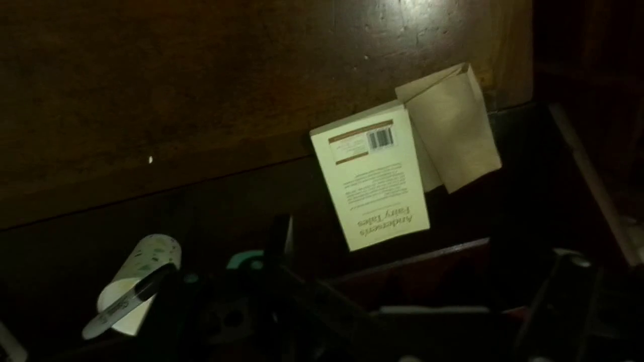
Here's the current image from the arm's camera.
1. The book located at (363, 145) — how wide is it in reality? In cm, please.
It measures about 12.7 cm.
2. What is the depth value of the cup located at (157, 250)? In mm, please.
Estimated at 473 mm.
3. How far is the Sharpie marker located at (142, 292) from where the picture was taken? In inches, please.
The depth is 15.7 in.
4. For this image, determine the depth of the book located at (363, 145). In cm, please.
48.2 cm, roughly.
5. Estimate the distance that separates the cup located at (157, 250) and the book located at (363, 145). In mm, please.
Straight line: 298 mm.
